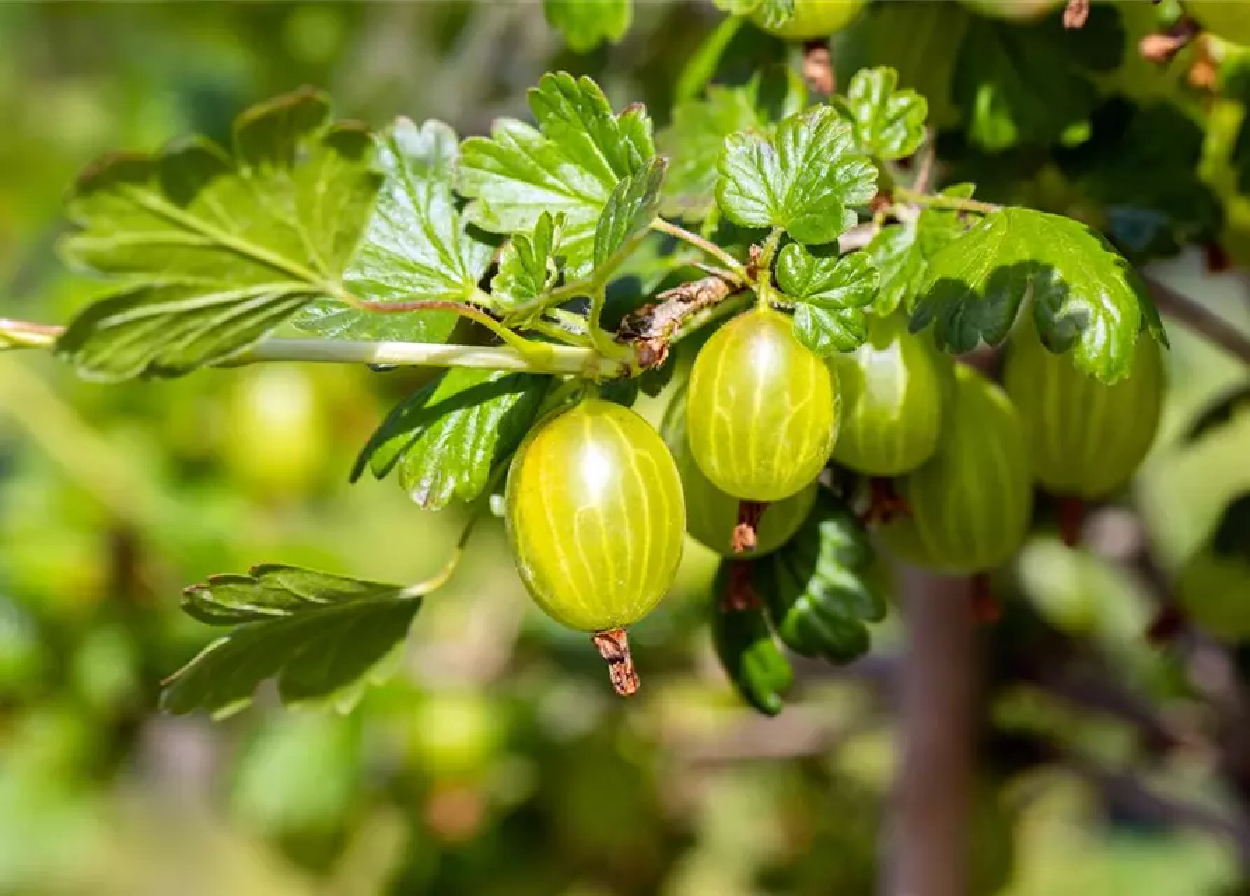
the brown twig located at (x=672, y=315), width About 0.003 m
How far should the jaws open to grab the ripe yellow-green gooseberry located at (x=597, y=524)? About 0.016 m
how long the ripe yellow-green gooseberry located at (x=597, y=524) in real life About 0.026 m
